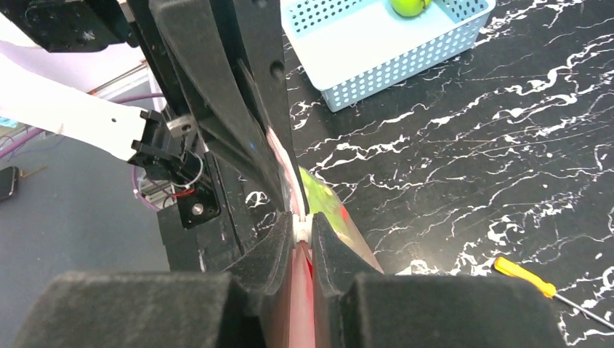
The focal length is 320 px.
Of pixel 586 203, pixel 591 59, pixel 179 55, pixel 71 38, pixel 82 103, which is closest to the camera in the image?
pixel 179 55

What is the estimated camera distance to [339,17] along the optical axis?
62.1cm

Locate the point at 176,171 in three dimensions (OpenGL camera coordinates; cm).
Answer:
(-20.5, 0.4, -49.3)

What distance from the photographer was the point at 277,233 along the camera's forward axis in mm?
113

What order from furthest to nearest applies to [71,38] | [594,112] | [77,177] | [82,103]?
1. [77,177]
2. [594,112]
3. [82,103]
4. [71,38]

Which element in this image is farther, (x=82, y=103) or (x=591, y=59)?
(x=591, y=59)

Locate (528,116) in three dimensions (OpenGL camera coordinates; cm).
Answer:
(33.8, 8.8, -47.6)

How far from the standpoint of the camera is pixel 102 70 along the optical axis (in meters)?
0.689

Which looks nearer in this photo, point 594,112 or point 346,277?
point 346,277

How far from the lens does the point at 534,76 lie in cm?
49.8

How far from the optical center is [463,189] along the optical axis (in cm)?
45.7

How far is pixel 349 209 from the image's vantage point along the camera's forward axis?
483mm

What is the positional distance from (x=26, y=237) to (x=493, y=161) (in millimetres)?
837

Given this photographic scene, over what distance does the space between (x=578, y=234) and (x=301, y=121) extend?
429 mm

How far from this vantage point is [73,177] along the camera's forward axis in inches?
24.66

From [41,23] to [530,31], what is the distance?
655mm

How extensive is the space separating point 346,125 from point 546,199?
0.307 m

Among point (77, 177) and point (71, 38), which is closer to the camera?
point (71, 38)

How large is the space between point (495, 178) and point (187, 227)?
1.595 feet

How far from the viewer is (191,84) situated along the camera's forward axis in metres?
0.162

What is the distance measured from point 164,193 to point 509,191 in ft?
1.822

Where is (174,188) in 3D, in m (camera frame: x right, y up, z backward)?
(-0.233, -0.025, -0.550)

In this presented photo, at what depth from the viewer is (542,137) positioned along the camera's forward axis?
18.11 inches
